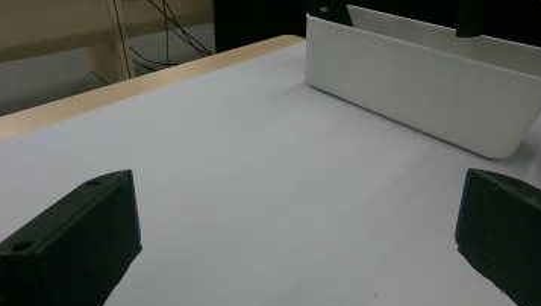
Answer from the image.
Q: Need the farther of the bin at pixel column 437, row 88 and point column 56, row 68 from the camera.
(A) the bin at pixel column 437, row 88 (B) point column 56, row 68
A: (B)
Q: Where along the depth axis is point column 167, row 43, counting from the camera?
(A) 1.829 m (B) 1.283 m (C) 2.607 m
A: (A)
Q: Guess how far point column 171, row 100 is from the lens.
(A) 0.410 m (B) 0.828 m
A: (A)
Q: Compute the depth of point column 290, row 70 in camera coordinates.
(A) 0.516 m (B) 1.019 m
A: (A)
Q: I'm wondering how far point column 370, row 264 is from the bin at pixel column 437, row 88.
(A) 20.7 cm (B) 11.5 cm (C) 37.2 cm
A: (A)
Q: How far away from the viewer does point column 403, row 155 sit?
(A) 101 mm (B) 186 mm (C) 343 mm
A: (C)
